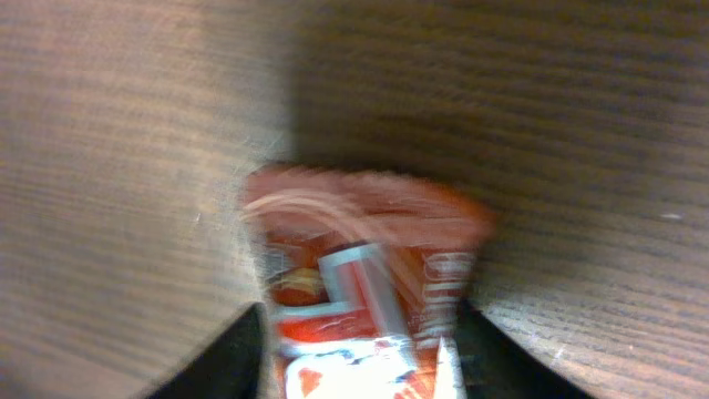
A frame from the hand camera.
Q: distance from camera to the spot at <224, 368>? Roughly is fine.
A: 0.06 metres
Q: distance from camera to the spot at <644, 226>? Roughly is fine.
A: 0.08 metres
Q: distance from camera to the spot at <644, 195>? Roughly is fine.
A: 0.08 metres
